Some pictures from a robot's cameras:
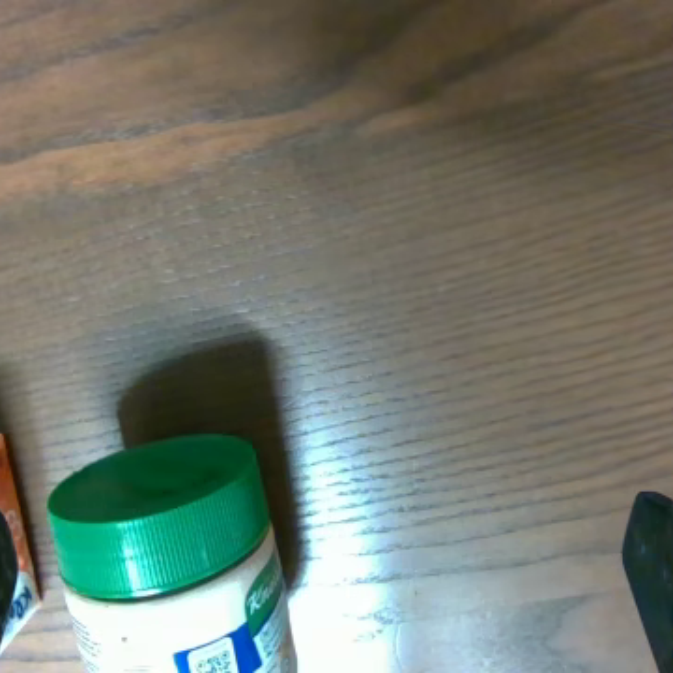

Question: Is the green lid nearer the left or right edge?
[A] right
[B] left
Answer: [B]

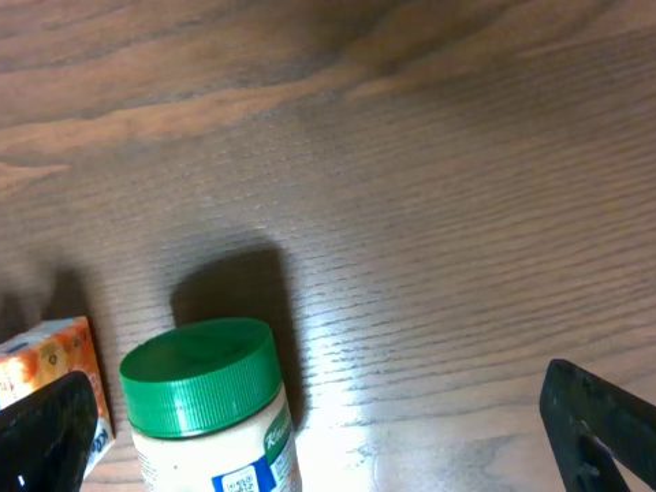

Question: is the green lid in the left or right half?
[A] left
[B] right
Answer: [A]

